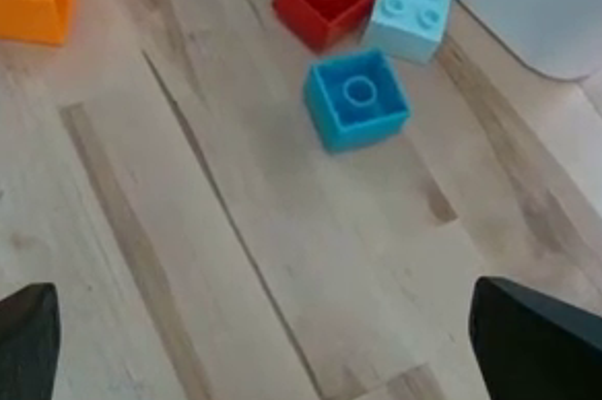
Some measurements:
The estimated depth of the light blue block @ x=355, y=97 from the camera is 27.6 centimeters.
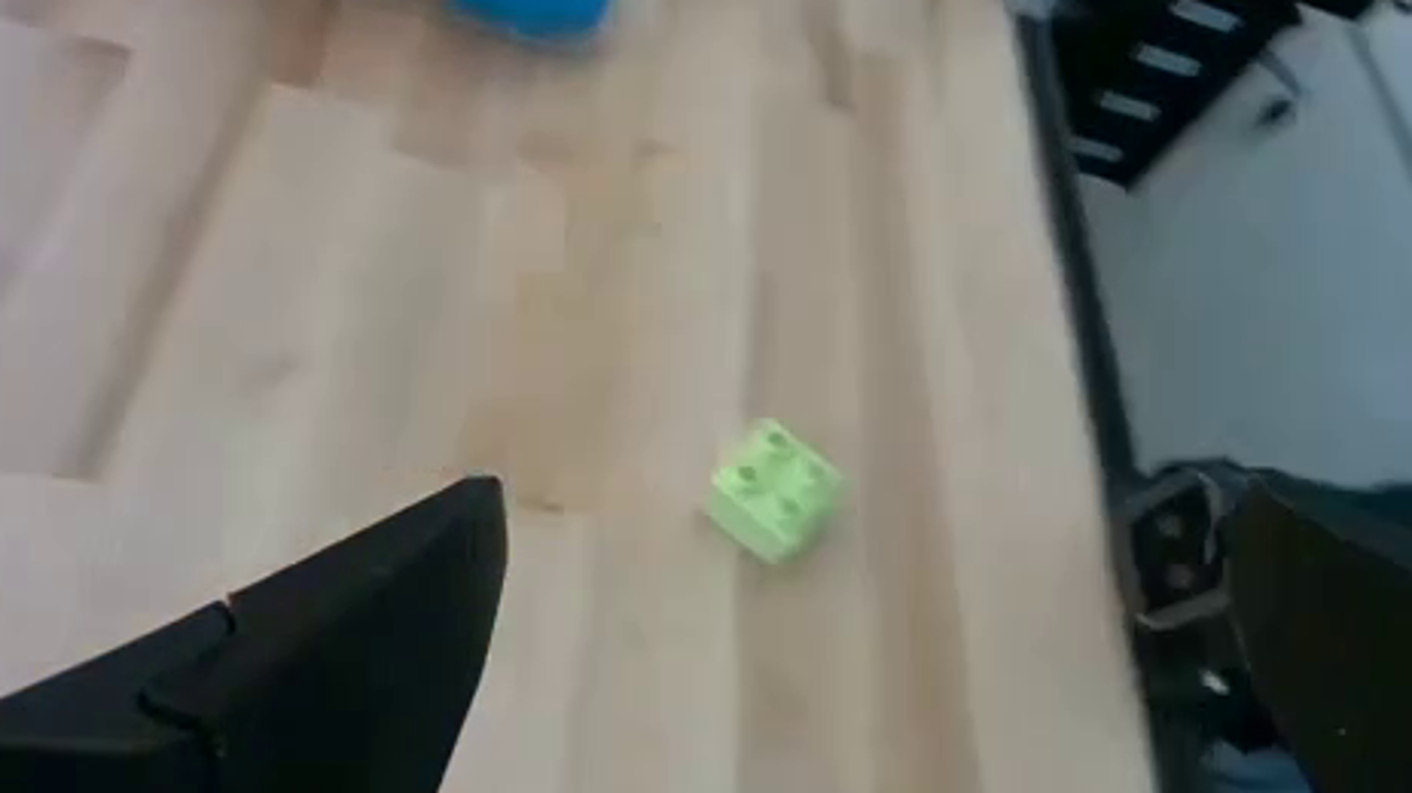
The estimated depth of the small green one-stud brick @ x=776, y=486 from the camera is 30.2 centimeters.
